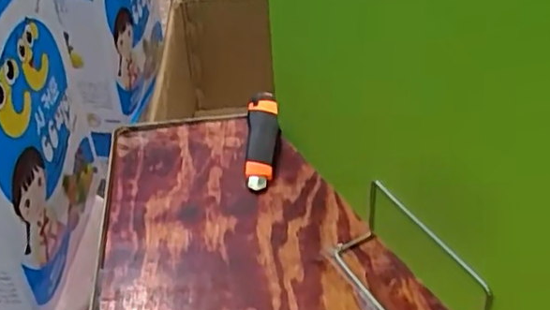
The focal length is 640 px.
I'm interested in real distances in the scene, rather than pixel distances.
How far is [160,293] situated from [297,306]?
12.8 cm

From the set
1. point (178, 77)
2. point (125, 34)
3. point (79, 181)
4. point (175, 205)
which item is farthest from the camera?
point (178, 77)

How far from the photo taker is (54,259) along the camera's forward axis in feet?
2.70

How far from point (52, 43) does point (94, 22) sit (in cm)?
25.7

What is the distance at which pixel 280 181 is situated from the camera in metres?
0.70

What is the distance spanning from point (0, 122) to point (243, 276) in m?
0.32

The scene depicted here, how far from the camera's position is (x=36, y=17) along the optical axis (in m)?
0.79

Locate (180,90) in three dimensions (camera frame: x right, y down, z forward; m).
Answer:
(-0.203, -0.139, 1.361)

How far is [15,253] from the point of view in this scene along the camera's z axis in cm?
72.5

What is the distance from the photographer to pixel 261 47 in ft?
4.08

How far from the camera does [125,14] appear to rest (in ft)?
3.82

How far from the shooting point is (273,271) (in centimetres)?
60.1

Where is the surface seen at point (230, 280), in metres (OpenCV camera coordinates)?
(-0.042, 0.117, 0.596)

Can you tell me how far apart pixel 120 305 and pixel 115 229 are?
10.3 centimetres

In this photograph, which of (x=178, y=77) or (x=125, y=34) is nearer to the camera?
(x=125, y=34)

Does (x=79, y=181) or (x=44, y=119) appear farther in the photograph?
(x=79, y=181)

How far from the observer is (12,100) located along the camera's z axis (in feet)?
2.30

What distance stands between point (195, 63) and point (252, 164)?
0.68 meters

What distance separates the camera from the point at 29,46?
0.75 m

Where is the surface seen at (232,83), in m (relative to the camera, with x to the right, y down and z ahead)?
(-0.087, -0.146, 1.307)

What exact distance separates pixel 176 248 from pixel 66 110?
13.53 inches

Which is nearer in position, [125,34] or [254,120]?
[254,120]

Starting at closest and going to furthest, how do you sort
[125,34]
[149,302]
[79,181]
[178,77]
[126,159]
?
[149,302] → [126,159] → [79,181] → [125,34] → [178,77]
